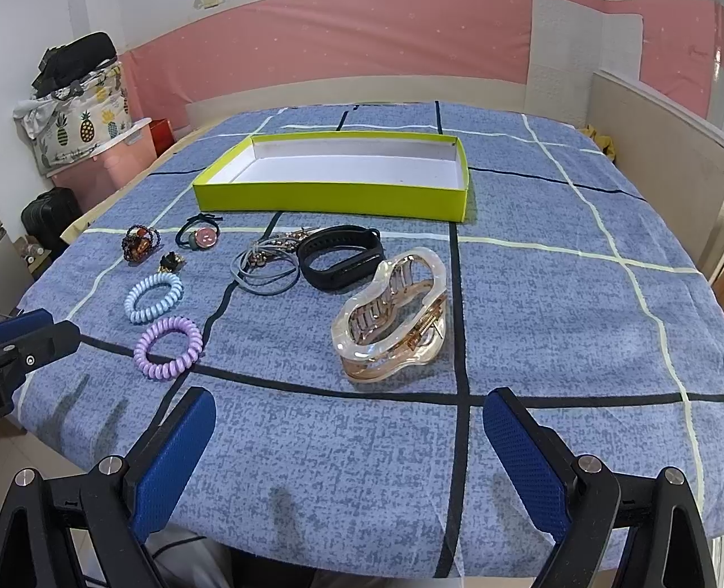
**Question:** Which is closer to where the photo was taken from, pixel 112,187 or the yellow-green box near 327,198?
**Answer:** the yellow-green box near 327,198

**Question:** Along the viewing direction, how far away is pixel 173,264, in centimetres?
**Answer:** approximately 26.3 centimetres

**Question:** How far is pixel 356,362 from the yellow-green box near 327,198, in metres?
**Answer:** approximately 0.186 metres

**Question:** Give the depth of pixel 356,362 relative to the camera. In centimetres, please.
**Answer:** approximately 16.6 centimetres

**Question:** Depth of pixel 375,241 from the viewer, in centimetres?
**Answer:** approximately 26.3 centimetres

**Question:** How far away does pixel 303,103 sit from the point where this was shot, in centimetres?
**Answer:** approximately 147.5 centimetres

